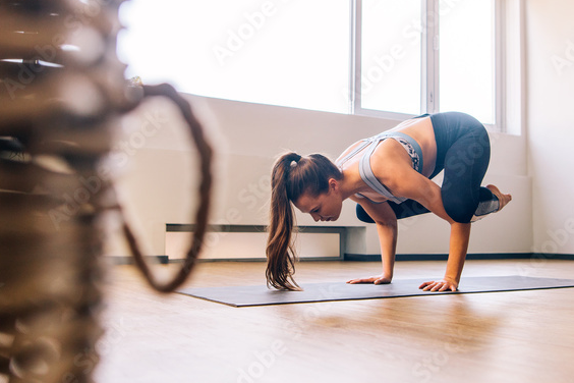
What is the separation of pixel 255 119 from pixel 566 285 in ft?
8.77

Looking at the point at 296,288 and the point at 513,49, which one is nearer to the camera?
the point at 296,288

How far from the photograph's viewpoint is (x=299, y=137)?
472 cm

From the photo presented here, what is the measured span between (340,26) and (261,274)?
2.64 m

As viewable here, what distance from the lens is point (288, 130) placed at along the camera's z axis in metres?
4.67

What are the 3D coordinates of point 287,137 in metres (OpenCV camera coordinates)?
(0.01, -0.40, 4.67)

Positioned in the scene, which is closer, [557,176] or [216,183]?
[216,183]

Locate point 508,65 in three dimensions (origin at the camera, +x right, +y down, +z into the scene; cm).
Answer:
(218, -124, 605)

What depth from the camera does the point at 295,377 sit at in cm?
88

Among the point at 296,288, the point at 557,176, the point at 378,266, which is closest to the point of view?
the point at 296,288

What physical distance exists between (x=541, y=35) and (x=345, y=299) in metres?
4.87

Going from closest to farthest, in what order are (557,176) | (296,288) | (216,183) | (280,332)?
(216,183) → (280,332) → (296,288) → (557,176)

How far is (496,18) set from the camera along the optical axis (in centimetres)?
600

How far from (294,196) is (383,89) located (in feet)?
10.7

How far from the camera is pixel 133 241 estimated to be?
234mm

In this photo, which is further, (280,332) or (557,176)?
(557,176)

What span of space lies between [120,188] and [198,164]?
1.4 inches

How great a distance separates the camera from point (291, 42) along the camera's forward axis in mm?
4804

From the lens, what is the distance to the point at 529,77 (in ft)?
19.5

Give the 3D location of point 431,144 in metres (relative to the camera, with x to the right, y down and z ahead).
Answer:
(0.59, -0.19, 2.53)

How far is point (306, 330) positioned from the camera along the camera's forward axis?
1.30 meters

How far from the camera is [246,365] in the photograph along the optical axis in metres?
0.96

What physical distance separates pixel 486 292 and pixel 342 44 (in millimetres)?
3297
